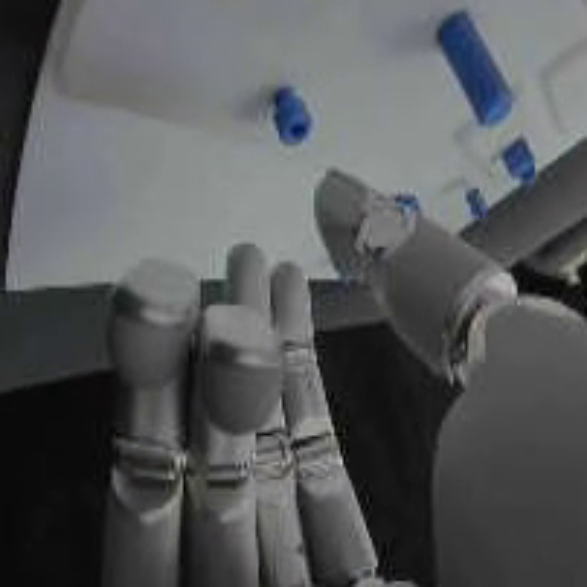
Measured from the camera, the spot at x=480, y=187 is 0.311 m away.
Between the spot at x=390, y=30 and the spot at x=126, y=56, the one lying at greater depth is the spot at x=390, y=30.
Between the spot at x=480, y=187 and the spot at x=74, y=300, the distance is 0.315 m.
Seen from the camera, the spot at x=74, y=300 lies at a depth of 0.221 m.
The spot at x=350, y=106 has a depth from the camera of 0.175 m.
